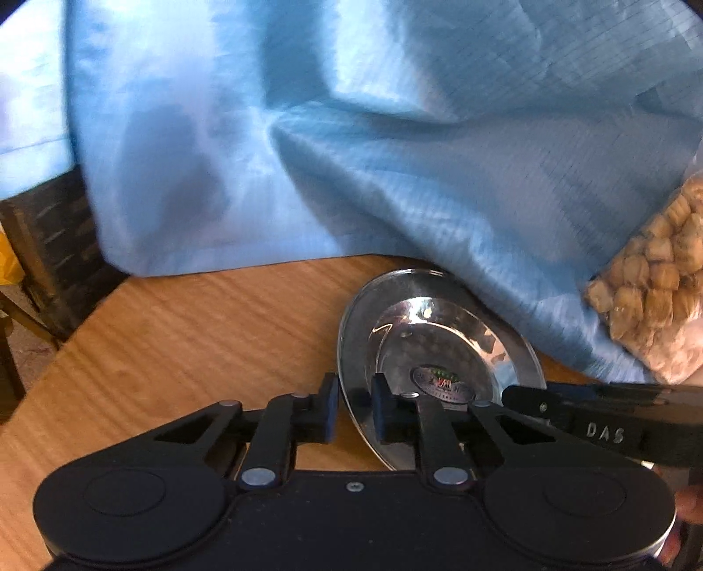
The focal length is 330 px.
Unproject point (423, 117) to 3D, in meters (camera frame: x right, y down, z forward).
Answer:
(0.043, -0.118, 0.181)

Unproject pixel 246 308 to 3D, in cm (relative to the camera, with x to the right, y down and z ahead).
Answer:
(-6.4, 0.3, 18.5)

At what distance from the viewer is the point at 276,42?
12.1 centimetres

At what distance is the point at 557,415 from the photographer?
14.1 cm

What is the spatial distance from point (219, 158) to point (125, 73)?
8.3 centimetres

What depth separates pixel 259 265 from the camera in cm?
20.4

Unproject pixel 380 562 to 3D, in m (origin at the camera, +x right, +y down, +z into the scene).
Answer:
(0.004, 0.040, 0.039)

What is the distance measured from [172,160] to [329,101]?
3.69 inches

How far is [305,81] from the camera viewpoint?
0.480 ft

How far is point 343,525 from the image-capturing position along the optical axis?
0.156ft

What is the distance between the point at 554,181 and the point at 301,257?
0.654ft

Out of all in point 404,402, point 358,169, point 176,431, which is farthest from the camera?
point 358,169

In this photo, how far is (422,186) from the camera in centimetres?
19.5

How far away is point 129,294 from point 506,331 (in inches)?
9.42

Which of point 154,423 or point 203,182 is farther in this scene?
point 203,182

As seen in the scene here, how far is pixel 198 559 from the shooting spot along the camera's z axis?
3.6 cm

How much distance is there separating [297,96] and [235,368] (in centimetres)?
15.5

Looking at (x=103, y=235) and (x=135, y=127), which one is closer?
(x=135, y=127)

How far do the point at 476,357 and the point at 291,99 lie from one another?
0.197m

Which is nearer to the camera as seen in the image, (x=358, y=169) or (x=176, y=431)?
(x=176, y=431)

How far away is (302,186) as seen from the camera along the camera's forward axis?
0.675 ft

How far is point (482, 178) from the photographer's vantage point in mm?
211

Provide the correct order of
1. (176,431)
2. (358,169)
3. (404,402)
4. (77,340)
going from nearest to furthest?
(176,431) → (404,402) → (77,340) → (358,169)
